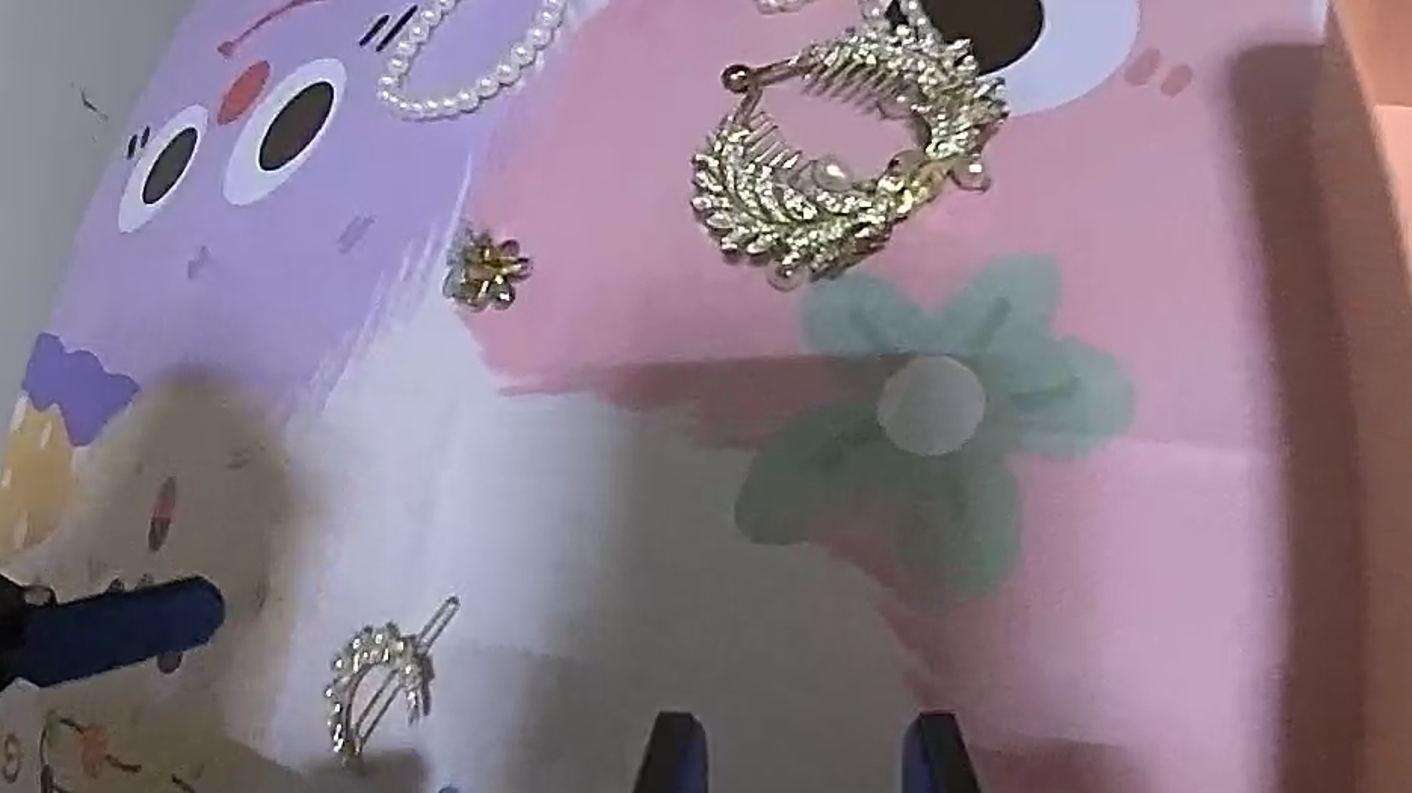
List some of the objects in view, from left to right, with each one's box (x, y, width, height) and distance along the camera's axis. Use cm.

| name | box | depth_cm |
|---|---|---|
| pearl hair clip | [325, 595, 134, 169] | 20.4 |
| pearl hair clip | [692, 26, 315, 263] | 20.6 |

